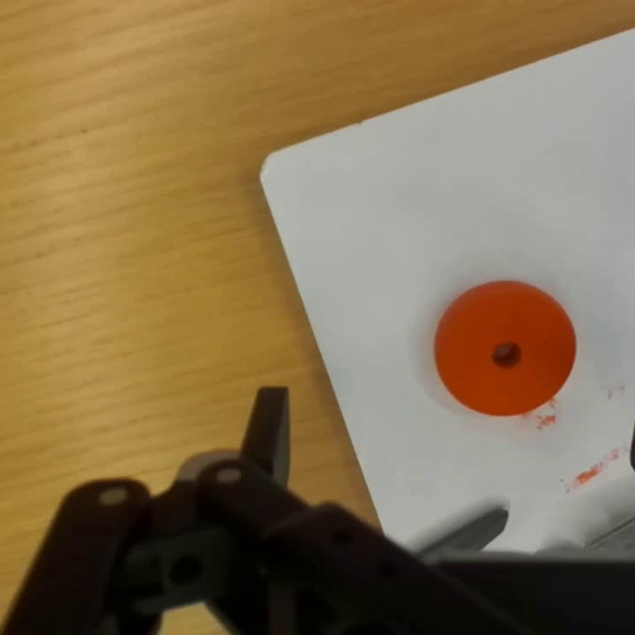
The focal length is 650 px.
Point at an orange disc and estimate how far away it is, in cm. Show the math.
Location: (505, 332)
Edge pixels: (435, 348), (575, 348)
Size in the image = 575 - 435 = 140 px
Actual size: about 3.8 cm
Distance from the camera = focal length * actual size / size in the image = 650 * 3.8 / 140 = 17.6 cm
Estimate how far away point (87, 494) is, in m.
0.11
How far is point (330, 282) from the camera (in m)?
0.18
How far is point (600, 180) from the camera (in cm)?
17.4
